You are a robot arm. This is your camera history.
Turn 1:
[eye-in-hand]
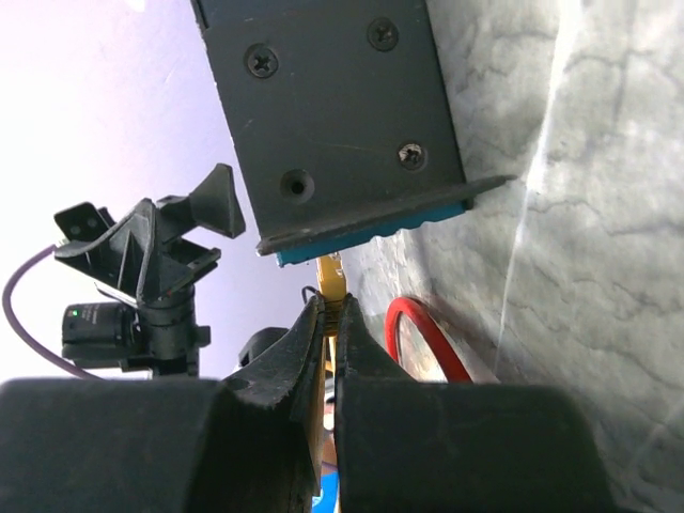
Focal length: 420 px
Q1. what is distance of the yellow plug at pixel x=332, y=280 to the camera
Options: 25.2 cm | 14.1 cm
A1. 14.1 cm

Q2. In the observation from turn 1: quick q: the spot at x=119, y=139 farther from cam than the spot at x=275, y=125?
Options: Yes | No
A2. Yes

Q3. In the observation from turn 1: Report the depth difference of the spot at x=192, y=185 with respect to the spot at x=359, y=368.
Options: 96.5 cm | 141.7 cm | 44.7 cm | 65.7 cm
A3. 65.7 cm

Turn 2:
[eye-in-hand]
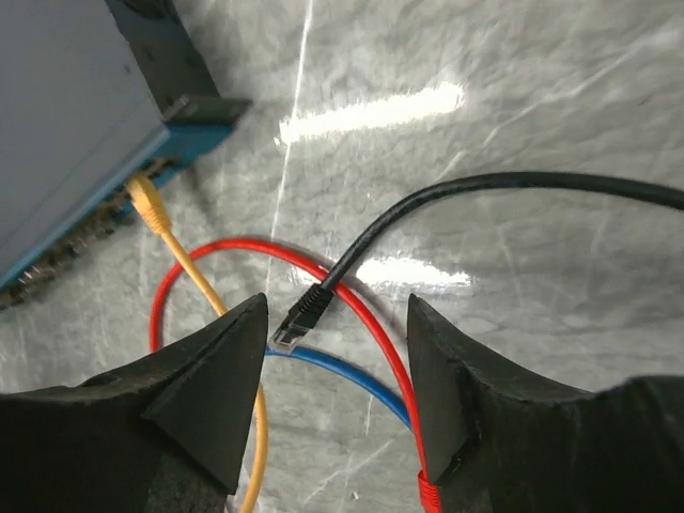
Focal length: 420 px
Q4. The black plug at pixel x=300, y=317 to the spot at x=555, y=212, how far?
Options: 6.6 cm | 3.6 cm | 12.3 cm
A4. 12.3 cm

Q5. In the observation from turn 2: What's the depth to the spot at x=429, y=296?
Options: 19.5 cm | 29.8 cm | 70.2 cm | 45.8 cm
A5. 19.5 cm

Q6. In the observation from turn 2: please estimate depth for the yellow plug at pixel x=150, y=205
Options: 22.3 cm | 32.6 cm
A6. 22.3 cm

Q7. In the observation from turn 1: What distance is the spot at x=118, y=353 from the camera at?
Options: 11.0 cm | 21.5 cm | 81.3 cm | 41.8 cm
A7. 41.8 cm

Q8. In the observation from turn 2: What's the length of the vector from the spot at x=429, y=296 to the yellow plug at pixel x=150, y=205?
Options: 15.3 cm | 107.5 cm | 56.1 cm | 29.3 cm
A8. 15.3 cm

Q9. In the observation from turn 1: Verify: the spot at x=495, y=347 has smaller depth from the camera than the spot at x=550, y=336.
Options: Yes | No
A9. No

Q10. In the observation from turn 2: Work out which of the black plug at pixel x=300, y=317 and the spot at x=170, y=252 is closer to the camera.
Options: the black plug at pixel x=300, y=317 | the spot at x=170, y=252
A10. the black plug at pixel x=300, y=317

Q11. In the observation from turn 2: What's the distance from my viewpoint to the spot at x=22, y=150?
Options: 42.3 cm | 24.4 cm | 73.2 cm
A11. 24.4 cm

